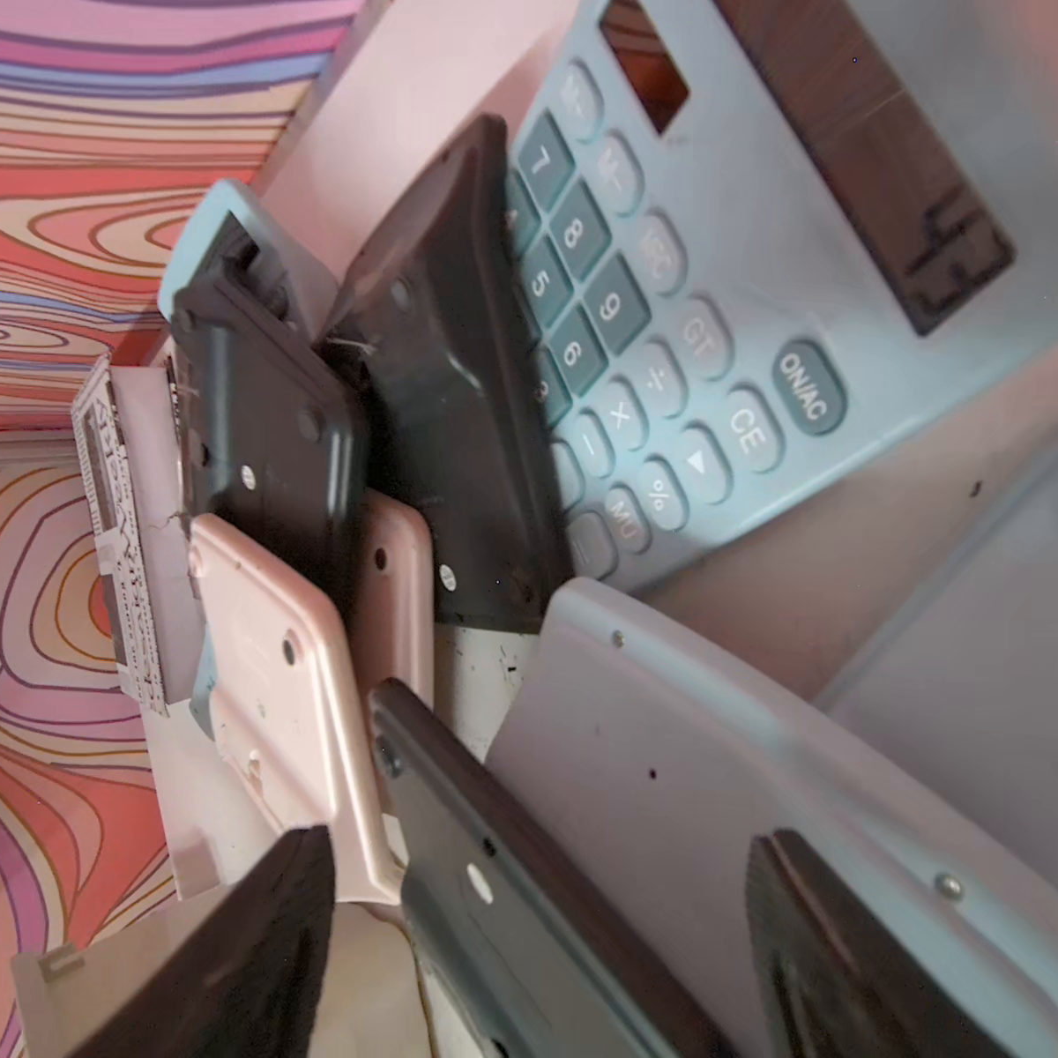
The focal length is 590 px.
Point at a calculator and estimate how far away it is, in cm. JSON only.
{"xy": [812, 229], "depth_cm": 10.7}
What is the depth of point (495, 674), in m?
0.238
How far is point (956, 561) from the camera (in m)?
0.125
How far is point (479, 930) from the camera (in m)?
0.147
